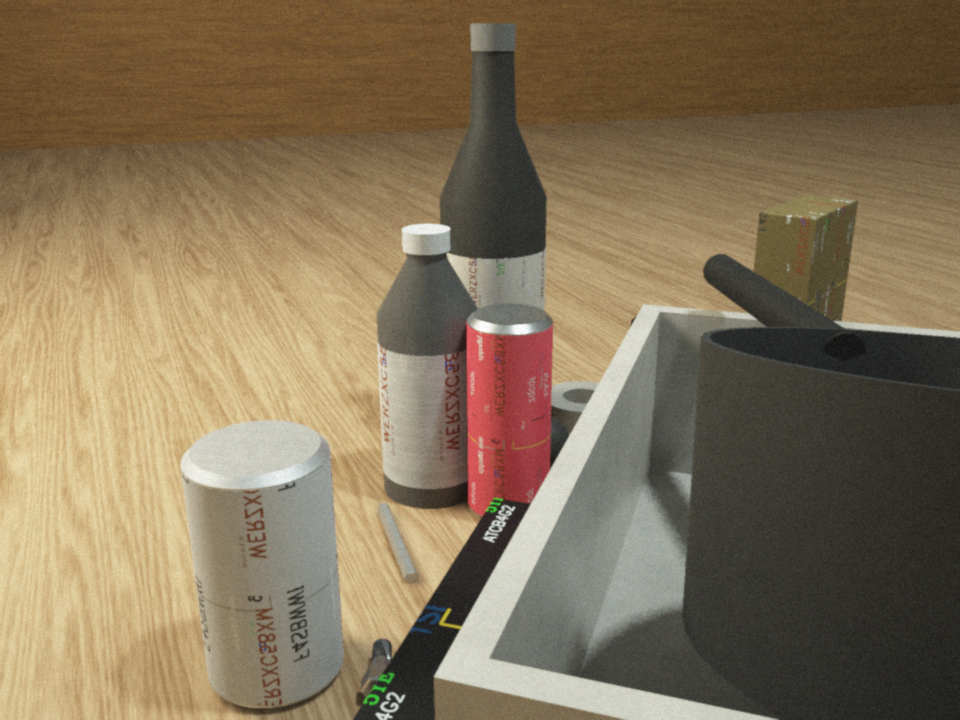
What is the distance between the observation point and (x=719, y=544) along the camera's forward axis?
32.4 centimetres

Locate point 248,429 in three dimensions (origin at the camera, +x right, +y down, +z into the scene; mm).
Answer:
(-109, 33, 431)

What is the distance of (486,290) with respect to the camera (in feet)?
2.08

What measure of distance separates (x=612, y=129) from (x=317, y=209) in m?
1.43

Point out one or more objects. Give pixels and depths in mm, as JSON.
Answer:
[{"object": "bottle", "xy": [425, 375], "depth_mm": 572}, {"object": "can", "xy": [265, 561], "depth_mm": 397}]

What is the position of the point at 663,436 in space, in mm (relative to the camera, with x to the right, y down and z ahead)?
(128, 54, 640)

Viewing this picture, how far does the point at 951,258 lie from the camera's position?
1237 millimetres

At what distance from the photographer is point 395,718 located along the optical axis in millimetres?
368

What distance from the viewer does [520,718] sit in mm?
265

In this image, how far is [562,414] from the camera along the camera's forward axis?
28.10 inches

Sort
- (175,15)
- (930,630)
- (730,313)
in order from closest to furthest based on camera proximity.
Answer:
1. (930,630)
2. (730,313)
3. (175,15)

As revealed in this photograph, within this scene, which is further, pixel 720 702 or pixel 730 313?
pixel 730 313

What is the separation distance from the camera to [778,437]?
29.4cm

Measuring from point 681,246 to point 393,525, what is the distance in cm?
85.9

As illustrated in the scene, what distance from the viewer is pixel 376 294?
1.09 meters

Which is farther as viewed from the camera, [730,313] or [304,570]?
[730,313]

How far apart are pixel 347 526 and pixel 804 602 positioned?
351mm

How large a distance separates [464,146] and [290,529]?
325 millimetres
